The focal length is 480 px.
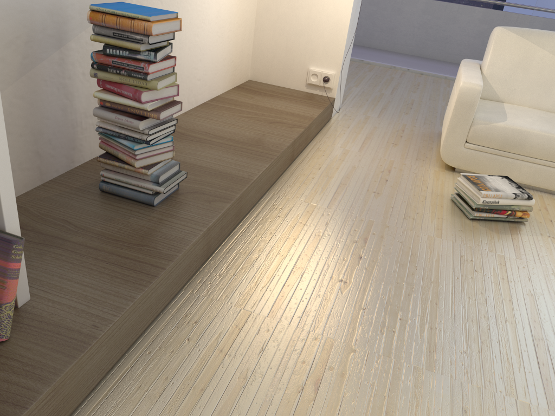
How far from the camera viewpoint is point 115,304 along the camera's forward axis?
4.45 ft

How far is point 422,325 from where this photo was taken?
1.70 m

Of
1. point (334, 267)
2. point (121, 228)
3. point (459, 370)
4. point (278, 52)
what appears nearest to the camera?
point (459, 370)

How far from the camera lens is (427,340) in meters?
1.63

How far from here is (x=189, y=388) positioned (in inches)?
52.5

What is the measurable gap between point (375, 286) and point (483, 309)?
412mm

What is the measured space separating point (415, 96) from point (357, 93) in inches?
25.3

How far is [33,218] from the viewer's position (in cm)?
169

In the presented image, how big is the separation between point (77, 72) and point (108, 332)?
3.79 feet

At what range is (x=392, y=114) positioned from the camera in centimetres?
409

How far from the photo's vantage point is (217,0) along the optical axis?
2940 mm

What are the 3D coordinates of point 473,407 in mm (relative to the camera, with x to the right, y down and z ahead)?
(572, 583, 1404)

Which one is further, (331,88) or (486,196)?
(331,88)

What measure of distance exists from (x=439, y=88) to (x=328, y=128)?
2363mm

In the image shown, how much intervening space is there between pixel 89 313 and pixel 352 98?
3522 millimetres

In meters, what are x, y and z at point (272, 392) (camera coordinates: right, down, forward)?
(-0.01, 0.52, 1.36)

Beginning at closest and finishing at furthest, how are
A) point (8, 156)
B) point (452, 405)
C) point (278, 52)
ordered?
point (8, 156), point (452, 405), point (278, 52)

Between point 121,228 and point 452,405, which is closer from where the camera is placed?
point 452,405

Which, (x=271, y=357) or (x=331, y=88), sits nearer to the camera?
(x=271, y=357)

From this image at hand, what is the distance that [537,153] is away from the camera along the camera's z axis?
2.84 meters

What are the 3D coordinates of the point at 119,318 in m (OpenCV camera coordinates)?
(-0.43, 0.30, 1.31)

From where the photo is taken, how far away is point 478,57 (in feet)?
21.5

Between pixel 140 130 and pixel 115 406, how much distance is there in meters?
0.94
